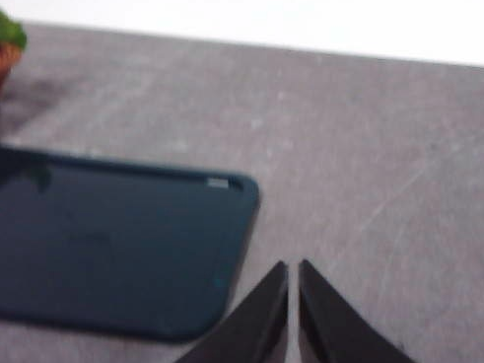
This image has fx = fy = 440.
[request] my fingertips and the black tray at (96, 247): how far apart?
[a] 0.222 m
[b] 0.392 m
[reply] a
